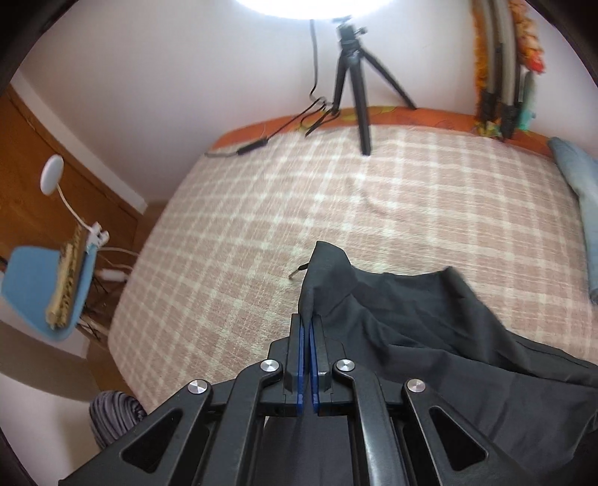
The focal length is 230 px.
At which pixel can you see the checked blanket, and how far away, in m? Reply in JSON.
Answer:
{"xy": [280, 209], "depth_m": 0.303}

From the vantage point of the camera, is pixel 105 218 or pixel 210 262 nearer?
pixel 210 262

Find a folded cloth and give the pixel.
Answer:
(575, 187)

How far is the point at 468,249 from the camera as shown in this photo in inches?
7.33

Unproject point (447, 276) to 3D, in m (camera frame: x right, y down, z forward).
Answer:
(0.130, 0.017, 0.173)

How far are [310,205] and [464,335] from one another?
22.8 centimetres

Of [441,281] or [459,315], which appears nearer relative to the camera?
[459,315]

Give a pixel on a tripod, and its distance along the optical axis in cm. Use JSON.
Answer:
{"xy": [354, 85], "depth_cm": 24.5}

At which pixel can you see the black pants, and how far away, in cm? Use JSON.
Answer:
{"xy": [430, 337], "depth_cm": 15.8}

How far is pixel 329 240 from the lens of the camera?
0.828ft

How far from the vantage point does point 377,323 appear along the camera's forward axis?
0.177 meters

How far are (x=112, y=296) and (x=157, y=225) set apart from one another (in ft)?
2.262

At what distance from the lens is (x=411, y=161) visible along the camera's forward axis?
26.0cm

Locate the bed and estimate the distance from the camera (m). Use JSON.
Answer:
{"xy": [262, 223], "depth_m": 0.305}

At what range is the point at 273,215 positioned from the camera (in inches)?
11.94

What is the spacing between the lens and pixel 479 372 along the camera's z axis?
4.79 inches

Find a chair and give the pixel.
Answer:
(45, 283)

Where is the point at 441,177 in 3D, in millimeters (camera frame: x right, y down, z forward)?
(175, -98, 232)

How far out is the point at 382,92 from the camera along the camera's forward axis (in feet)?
1.025

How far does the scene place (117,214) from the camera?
113.5 cm

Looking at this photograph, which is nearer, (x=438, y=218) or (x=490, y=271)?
(x=490, y=271)

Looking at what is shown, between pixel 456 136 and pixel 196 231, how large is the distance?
1.476 ft

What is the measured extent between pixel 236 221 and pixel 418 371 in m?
0.299
